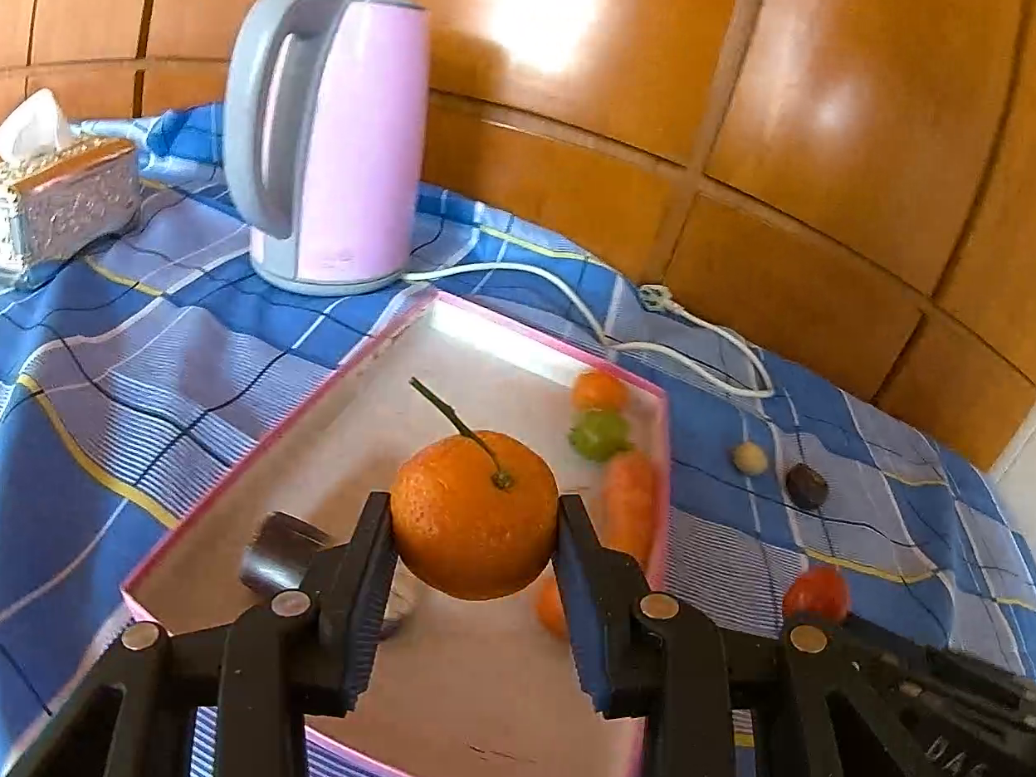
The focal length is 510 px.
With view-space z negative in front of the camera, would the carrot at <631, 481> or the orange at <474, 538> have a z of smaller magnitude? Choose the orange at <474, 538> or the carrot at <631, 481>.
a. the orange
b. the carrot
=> a
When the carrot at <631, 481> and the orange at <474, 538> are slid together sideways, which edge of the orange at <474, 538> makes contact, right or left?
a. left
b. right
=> b
